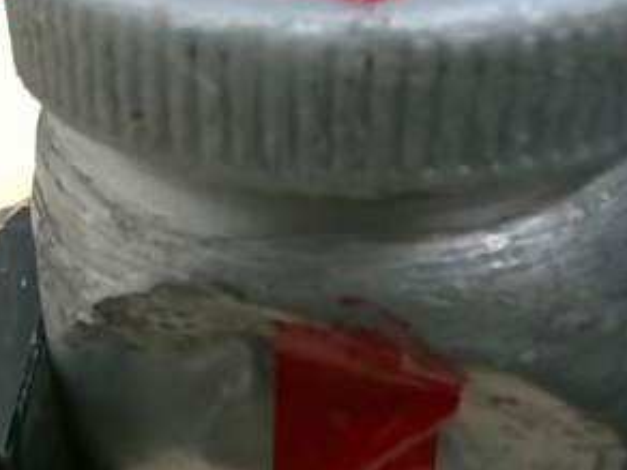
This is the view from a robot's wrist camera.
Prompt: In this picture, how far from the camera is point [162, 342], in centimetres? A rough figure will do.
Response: around 6 cm

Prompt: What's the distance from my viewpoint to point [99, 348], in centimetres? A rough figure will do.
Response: around 6 cm

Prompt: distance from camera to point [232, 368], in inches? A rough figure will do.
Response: around 2 in

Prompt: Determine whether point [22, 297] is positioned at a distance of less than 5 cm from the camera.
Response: no

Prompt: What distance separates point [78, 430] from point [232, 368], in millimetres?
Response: around 17 mm

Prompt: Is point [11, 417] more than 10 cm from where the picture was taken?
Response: no

